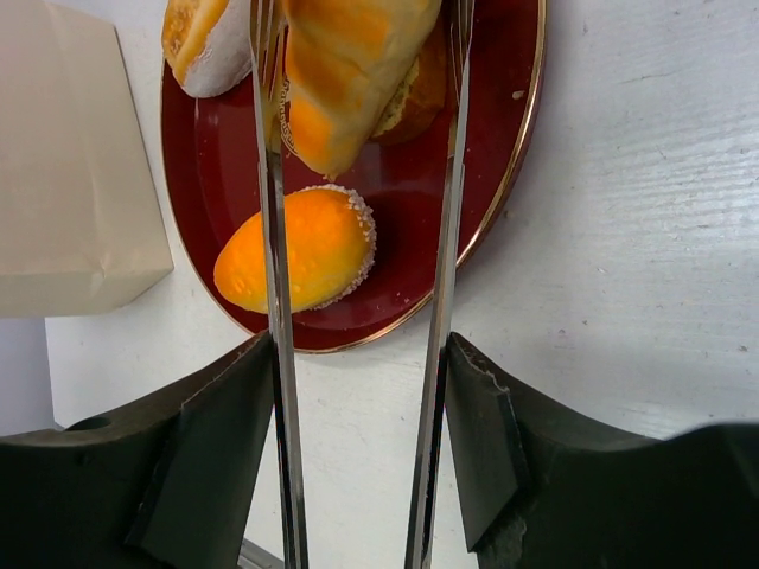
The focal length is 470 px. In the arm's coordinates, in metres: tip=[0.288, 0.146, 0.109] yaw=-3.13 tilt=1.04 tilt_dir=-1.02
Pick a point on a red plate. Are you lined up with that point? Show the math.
Red plate: pixel (209, 133)
Going straight down, the gripper lands at: (497, 319)
Error right in the picture ≈ -0.239 m
Error up in the picture ≈ 0.128 m
Picture right, in the arm's axes = (cos(yaw), sin(yaw)) = (cos(-3.13), sin(-3.13)) = (-1.000, -0.012)
Picture up, in the arm's axes = (-sin(yaw), cos(yaw)) = (0.012, -1.000)
Move = error right × picture right + error up × picture up = -0.239 × (-1.000, -0.012) + 0.128 × (0.012, -1.000) = (0.241, -0.125) m
New position = tip + move = (0.288, 0.146) + (0.241, -0.125) = (0.529, 0.021) m
Length of the move = √(0.241² + (-0.125)²) = 0.271 m
Lined up (within 0.02 m)? 0.271 ≥ 0.02, so no
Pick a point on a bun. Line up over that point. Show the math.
Bun: pixel (351, 52)
Going straight down, the gripper lands at: (497, 319)
Error right in the picture ≈ -0.034 m
Error up in the picture ≈ 0.111 m
Picture right, in the arm's axes = (cos(yaw), sin(yaw)) = (cos(-3.13), sin(-3.13)) = (-1.000, -0.012)
Picture up, in the arm's axes = (-sin(yaw), cos(yaw)) = (0.012, -1.000)
Move = error right × picture right + error up × picture up = -0.034 × (-1.000, -0.012) + 0.111 × (0.012, -1.000) = (0.035, -0.111) m
New position = tip + move = (0.288, 0.146) + (0.035, -0.111) = (0.323, 0.035) m
Length of the move = √(0.035² + (-0.111)²) = 0.116 m
Lined up already (within 0.02 m)? 0.116 ≥ 0.02, so no
